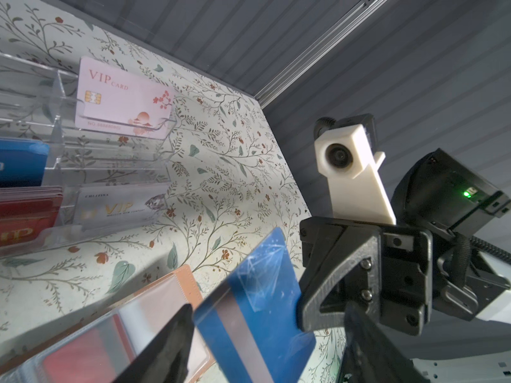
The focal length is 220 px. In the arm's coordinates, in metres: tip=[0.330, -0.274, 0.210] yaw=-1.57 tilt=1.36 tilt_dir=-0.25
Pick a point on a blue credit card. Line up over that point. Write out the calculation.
Blue credit card: pixel (258, 343)
Where the gripper would land: (256, 319)
Error right in the picture ≈ 0.008 m
Error up in the picture ≈ -0.007 m
Picture right, in the arm's axes = (cos(yaw), sin(yaw)) = (cos(-1.57), sin(-1.57)) = (0.001, -1.000)
Picture up, in the arm's axes = (-sin(yaw), cos(yaw)) = (1.000, 0.001)
Move = error right · picture right + error up · picture up = 0.008 · (0.001, -1.000) + (-0.007) · (1.000, 0.001) = (-0.007, -0.008) m
Goal = tip + move = (0.330, -0.274) + (-0.007, -0.008) = (0.323, -0.282) m
Distance to move = √((-0.007)² + (-0.008)²) = 0.011 m
Lined up to begin with (within 0.02 m)? 0.011 < 0.02, so yes
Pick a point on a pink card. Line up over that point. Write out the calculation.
Pink card: pixel (126, 105)
Where the gripper would land: (256, 319)
Error right in the picture ≈ -0.096 m
Error up in the picture ≈ 0.178 m
Picture right, in the arm's axes = (cos(yaw), sin(yaw)) = (cos(-1.57), sin(-1.57)) = (0.001, -1.000)
Picture up, in the arm's axes = (-sin(yaw), cos(yaw)) = (1.000, 0.001)
Move = error right · picture right + error up · picture up = -0.096 · (0.001, -1.000) + 0.178 · (1.000, 0.001) = (0.178, 0.096) m
Goal = tip + move = (0.330, -0.274) + (0.178, 0.096) = (0.508, -0.178) m
Distance to move = √(0.178² + 0.096²) = 0.202 m
Lined up to begin with (within 0.02 m)? 0.202 ≥ 0.02, so no
